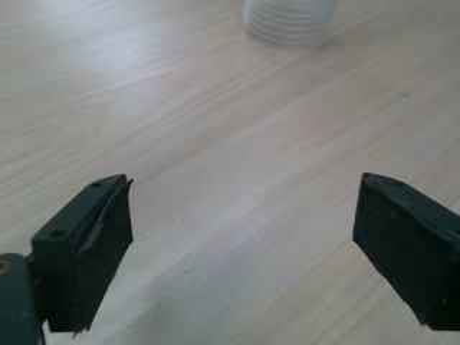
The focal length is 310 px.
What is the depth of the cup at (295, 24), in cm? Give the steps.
True span ≈ 6.4 cm
Opposite edges: (243, 24), (329, 24)
Apparent span = 329 - 243 = 86 px
Distance from the camera = focal length * true span / apparent span = 310 * 6.4 / 86 = 23.1 cm
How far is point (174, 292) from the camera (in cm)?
13.3
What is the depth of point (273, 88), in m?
0.210
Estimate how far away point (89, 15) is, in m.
0.250
